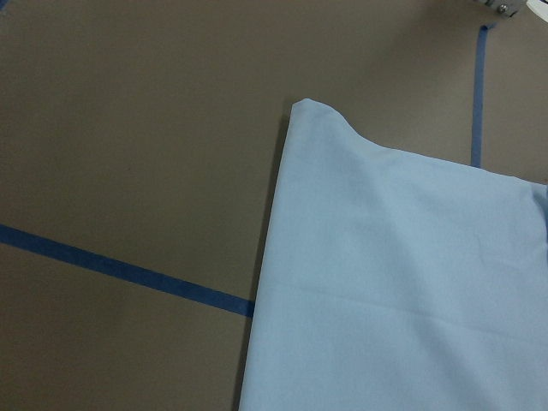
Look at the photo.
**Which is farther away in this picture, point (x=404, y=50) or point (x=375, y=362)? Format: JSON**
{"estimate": "point (x=404, y=50)"}

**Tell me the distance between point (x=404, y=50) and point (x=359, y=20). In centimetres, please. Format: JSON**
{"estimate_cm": 5}

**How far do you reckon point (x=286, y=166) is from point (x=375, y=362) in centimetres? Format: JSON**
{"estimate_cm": 14}

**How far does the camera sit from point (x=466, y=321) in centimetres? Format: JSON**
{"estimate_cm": 28}

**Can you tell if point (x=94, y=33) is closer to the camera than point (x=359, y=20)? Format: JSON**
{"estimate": true}

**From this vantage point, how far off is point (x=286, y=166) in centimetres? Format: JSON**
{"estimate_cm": 29}

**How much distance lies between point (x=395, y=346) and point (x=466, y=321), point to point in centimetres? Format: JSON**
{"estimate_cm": 6}

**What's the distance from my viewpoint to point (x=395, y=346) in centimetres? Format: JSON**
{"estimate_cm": 26}

